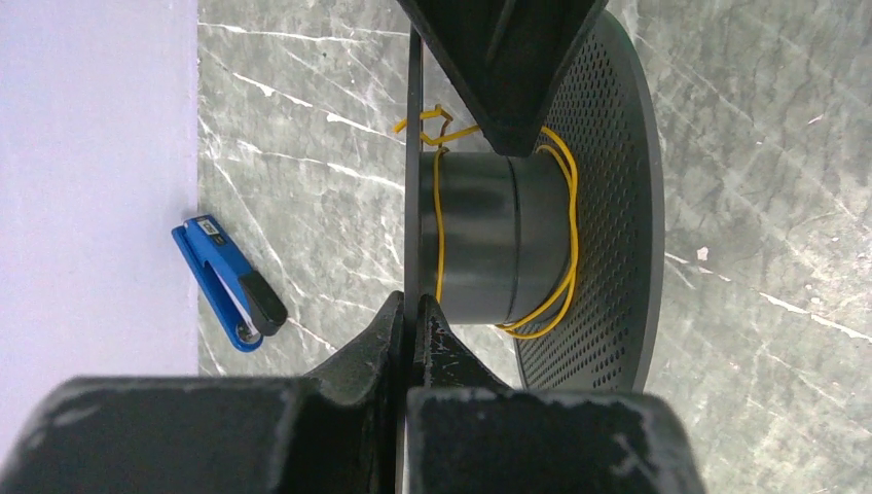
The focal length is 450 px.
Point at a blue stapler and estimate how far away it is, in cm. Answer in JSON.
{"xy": [231, 283], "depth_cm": 45.3}
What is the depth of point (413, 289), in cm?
12.0
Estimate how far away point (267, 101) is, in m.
0.39
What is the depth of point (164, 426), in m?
0.03
